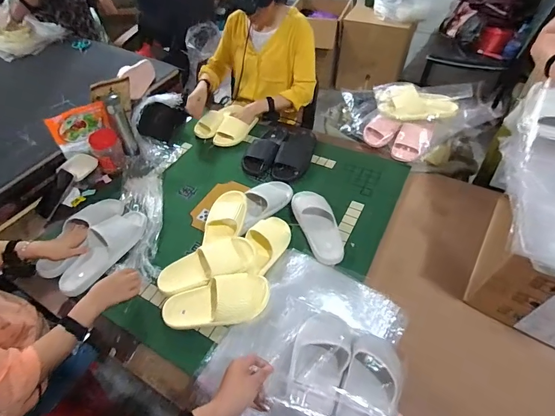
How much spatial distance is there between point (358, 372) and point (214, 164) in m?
0.767

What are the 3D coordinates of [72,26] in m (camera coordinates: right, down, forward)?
(-1.022, -0.901, 1.593)

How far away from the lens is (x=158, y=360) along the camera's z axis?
0.716 metres

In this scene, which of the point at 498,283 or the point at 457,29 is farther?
the point at 457,29

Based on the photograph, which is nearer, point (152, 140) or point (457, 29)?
point (152, 140)

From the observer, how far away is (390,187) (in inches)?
40.26

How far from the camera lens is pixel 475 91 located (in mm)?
1134

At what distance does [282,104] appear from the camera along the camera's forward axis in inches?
48.80

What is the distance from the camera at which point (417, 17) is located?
1.995 metres

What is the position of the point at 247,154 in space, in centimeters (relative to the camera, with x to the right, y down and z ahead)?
(-10.3, -17.7, 109.6)

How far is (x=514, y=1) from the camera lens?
1.792 meters

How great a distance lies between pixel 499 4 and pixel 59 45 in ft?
7.221

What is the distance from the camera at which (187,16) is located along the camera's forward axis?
180.6 cm

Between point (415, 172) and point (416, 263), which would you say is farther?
point (415, 172)

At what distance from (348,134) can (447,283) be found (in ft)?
1.974

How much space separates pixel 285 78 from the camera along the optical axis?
126.8 centimetres

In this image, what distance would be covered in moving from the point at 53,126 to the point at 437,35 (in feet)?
7.106

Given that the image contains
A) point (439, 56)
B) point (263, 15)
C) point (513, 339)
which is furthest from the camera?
point (439, 56)

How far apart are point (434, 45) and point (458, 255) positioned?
1782mm

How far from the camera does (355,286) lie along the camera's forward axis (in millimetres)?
813

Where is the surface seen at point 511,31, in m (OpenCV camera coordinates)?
(1.265, -0.962, 1.861)

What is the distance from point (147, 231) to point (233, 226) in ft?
0.802

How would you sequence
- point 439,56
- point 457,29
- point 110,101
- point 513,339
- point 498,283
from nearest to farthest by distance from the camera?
point 498,283 < point 513,339 < point 110,101 < point 457,29 < point 439,56
